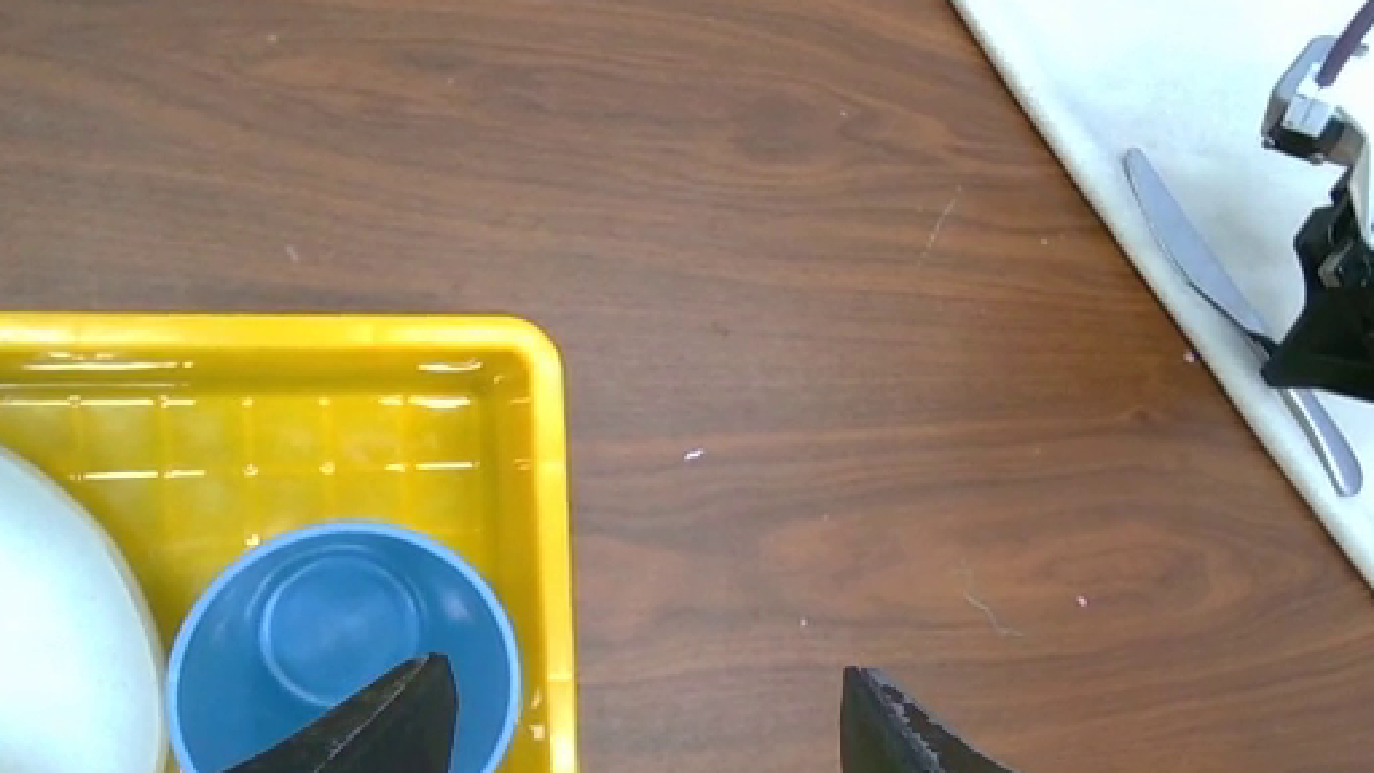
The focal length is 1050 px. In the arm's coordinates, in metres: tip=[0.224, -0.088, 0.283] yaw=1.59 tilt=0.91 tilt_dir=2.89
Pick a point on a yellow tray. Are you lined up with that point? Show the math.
Yellow tray: at (210, 433)
Going straight down, the gripper lands at: (492, 613)
Offset right in the picture ≈ -0.081 m
Offset up in the picture ≈ 0.057 m
Picture right, in the arm's axes = (cos(yaw), sin(yaw)) = (cos(1.59), sin(1.59)) = (-0.019, 1.000)
Picture up, in the arm's axes = (-sin(yaw), cos(yaw)) = (-1.000, -0.019)
Move = offset right * picture right + offset up * picture up = -0.081 * (-0.019, 1.000) + 0.057 * (-1.000, -0.019) = (-0.055, -0.082) m
Goal = tip + move = (0.224, -0.088) + (-0.055, -0.082) = (0.169, -0.170) m
Distance to move = sqrt((-0.055)^2 + (-0.082)^2) = 0.099 m
Lined up (within 0.02 m)? 0.099 >= 0.02, so no
